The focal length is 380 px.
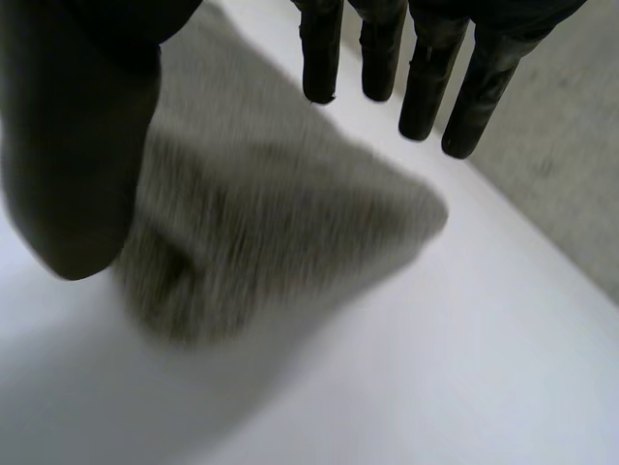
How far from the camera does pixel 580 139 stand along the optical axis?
0.526m

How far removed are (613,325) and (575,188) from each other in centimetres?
20.7

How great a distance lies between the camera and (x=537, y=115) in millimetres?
549

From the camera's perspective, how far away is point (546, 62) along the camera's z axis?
537mm

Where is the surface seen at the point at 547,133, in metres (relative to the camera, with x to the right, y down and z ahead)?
(0.349, -0.139, 0.545)

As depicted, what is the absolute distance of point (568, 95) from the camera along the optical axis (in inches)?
20.83

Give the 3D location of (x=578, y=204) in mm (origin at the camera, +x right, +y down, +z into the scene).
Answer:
(387, -35, 535)

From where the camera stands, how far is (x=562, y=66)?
1.735ft

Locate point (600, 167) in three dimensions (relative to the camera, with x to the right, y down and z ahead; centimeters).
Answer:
(40.4, -8.5, 51.9)

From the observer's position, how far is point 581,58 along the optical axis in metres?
0.518

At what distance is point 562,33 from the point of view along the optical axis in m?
0.525

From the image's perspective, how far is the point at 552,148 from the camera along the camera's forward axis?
1.784 feet

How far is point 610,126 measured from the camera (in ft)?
1.671
